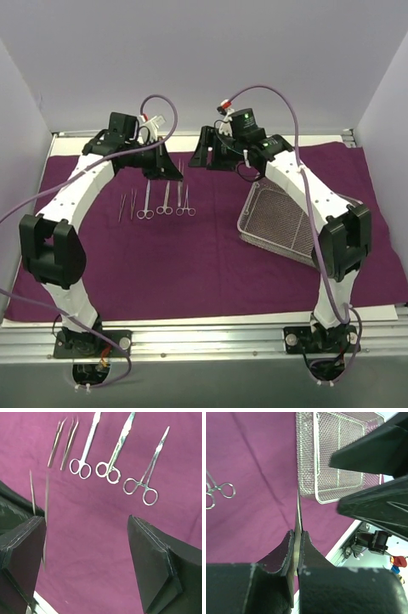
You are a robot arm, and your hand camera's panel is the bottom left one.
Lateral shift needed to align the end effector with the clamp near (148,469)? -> Right 10 cm.
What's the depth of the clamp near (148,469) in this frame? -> 34 cm.
